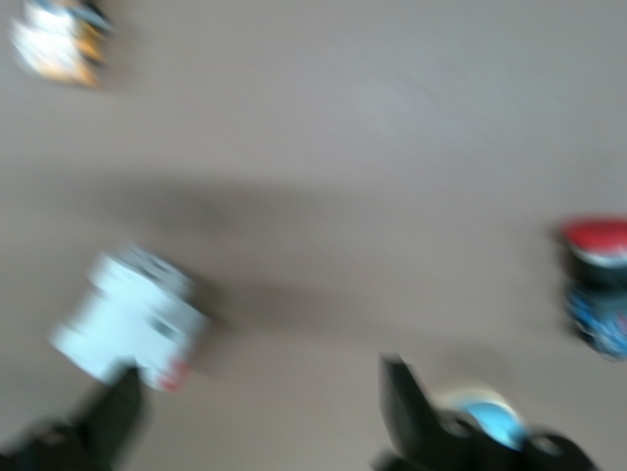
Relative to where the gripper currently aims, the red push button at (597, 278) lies 19.4 centimetres right and 1.5 centimetres up.
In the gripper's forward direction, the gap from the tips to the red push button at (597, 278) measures 7.7 centimetres.
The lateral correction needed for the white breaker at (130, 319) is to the left.
